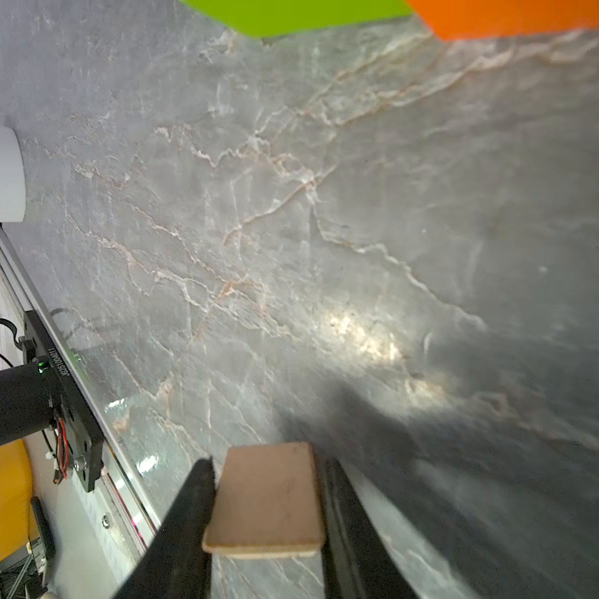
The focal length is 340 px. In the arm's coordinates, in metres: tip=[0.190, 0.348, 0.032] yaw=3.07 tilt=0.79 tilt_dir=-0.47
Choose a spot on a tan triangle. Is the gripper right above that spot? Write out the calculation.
Tan triangle: at (266, 501)
Spot straight below the gripper: (263, 482)
Error right in the picture ≈ 0.009 m
Error up in the picture ≈ 0.005 m (measured in the arm's xy plane; from this camera angle, the point appears below the landing spot)
Picture right, in the arm's axes = (cos(yaw), sin(yaw)) = (cos(3.07), sin(3.07)) = (-0.997, 0.072)
Picture up, in the arm's axes = (-sin(yaw), cos(yaw)) = (-0.072, -0.997)
Move = error right · picture right + error up · picture up = 0.009 · (-0.997, 0.072) + 0.005 · (-0.072, -0.997) = (-0.009, -0.004) m
Goal = tip + move = (0.190, 0.348) + (-0.009, -0.004) = (0.181, 0.344) m
Distance to move = √((-0.009)² + (-0.004)²) = 0.010 m
Lined up (within 0.02 m)? 0.010 < 0.02, so yes
